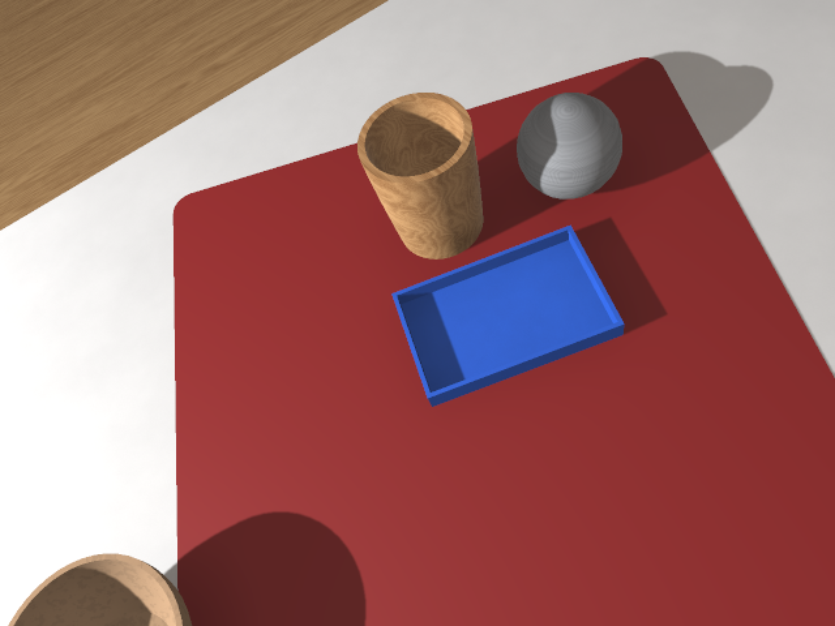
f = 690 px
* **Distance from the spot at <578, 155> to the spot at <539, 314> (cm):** 9.9
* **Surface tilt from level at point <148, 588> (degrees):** 52
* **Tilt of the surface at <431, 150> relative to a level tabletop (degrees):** 87
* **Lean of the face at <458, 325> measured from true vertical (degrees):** 90
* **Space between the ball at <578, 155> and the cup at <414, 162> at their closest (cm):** 2.8
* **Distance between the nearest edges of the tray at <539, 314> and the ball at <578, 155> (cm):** 1.8
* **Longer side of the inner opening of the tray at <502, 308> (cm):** 11.7
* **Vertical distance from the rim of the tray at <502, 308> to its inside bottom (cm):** 1.2
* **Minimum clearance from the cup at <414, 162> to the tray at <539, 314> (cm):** 1.9
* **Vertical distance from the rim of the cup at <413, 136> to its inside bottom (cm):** 8.5
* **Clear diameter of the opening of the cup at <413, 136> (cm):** 5.9
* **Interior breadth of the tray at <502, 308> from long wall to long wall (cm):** 7.2
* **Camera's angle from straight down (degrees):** 31
